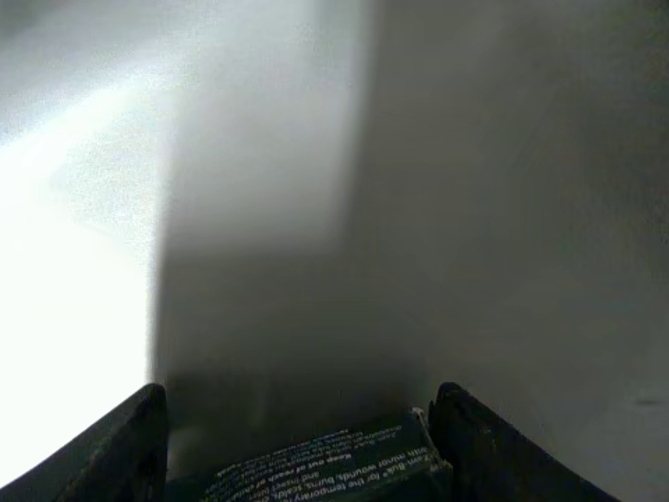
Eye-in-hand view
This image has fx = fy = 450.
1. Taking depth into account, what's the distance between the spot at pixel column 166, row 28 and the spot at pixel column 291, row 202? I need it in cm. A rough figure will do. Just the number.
4
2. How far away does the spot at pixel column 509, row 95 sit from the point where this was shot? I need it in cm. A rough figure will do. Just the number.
10
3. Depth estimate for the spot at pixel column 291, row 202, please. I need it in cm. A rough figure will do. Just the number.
9
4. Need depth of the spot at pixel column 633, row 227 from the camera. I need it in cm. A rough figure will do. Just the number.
10
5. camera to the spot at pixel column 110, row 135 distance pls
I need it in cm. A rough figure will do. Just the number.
9
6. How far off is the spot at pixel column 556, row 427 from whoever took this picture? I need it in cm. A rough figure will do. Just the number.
10
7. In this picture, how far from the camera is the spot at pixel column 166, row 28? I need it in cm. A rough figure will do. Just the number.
9
